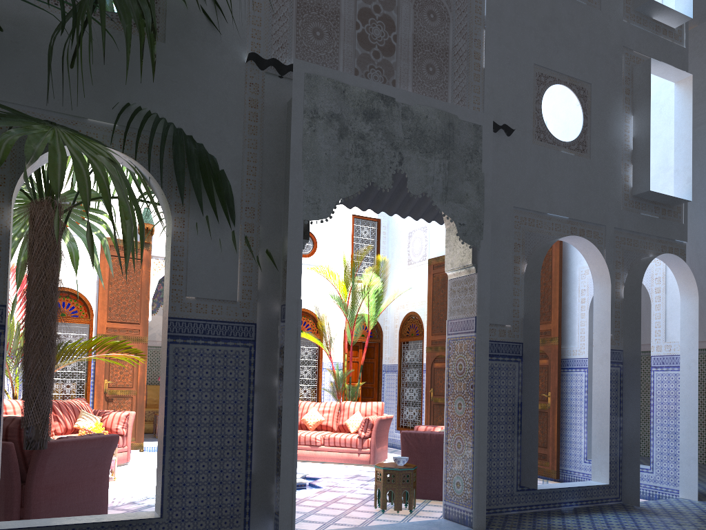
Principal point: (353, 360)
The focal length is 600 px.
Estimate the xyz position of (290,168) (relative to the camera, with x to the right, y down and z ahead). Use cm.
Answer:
(-30, -94, 294)

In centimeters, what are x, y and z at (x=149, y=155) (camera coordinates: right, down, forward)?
(-94, -95, 280)

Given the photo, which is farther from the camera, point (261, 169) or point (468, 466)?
point (468, 466)

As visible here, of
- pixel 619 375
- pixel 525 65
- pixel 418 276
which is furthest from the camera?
pixel 418 276

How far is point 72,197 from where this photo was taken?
3680 mm

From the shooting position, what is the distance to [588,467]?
18.1ft

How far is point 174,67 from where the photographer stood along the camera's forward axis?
2.97 meters

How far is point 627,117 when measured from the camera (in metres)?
4.49

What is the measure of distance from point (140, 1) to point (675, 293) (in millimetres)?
4318

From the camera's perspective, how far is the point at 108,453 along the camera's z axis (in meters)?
3.67

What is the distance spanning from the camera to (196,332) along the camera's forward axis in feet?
9.82

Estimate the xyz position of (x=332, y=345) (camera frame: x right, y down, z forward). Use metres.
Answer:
(-0.28, -0.21, 8.45)

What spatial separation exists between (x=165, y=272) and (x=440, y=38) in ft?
7.45

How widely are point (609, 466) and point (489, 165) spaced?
7.56 ft

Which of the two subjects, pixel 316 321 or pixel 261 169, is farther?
pixel 316 321

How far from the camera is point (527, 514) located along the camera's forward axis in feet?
12.7

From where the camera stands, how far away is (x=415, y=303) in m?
8.23

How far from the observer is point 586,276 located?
564cm

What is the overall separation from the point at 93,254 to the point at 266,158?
49.3 inches

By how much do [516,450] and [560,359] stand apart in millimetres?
2137

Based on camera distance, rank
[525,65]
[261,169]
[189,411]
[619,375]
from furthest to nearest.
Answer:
[619,375]
[525,65]
[261,169]
[189,411]

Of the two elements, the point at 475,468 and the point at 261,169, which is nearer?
the point at 261,169

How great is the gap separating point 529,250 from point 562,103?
2.84 meters
